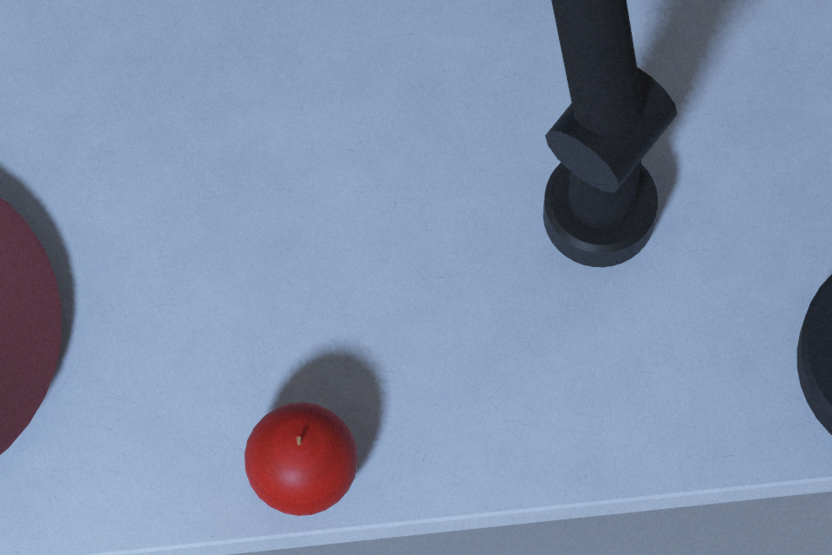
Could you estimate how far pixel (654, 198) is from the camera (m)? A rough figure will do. 2.3
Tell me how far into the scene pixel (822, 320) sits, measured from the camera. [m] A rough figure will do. 2.2
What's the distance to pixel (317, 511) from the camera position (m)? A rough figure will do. 2.2
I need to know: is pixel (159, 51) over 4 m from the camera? nope
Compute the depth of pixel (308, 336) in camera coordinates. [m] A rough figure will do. 2.3
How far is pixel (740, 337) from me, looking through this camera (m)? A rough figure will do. 2.3
